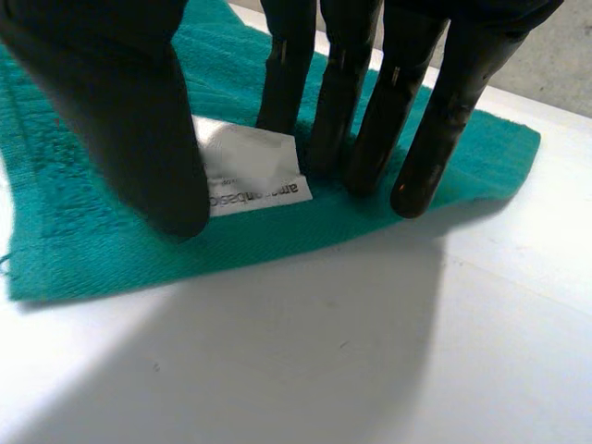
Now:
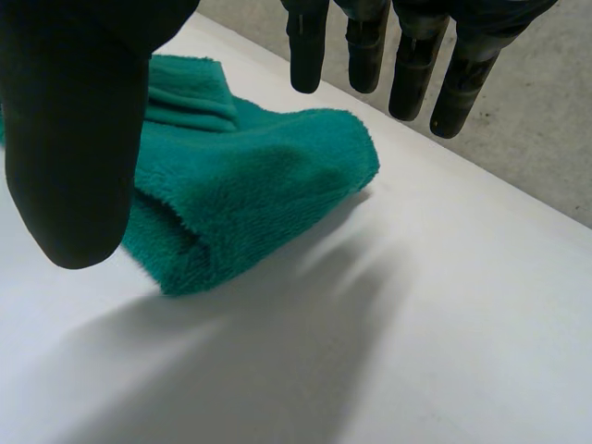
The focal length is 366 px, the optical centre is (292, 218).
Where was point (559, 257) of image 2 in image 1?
[536, 130]
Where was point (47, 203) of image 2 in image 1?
on the gripper
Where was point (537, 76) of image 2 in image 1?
out of view
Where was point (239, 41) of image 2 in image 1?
out of view
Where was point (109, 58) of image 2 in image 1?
on the gripper
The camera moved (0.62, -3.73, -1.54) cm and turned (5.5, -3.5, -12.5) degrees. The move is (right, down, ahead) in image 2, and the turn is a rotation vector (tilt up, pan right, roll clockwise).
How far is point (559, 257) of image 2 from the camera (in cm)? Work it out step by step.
Same point in image 1: (536, 130)
Lens distortion: small
Without the rotation = (536, 130) rotated by (-5.5, 3.5, 12.5) degrees = (577, 222)
Disparity in y = 222 - 257 = -35 px
Pixels from centre = 222 - 218 = 4 px
Depth = (focal length * move down - pixels from centre * move ahead) / disparity = (366 * (-3.73) - 4 * (-1.54)) / (-35) = (-1365.18 - (-6.16)) / (-35) = -1359.02 / (-35) = 38.8 cm
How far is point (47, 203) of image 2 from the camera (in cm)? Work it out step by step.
Same point in image 1: it moves with the camera, so can't triangulate
Depth by eye: about 7.3 cm
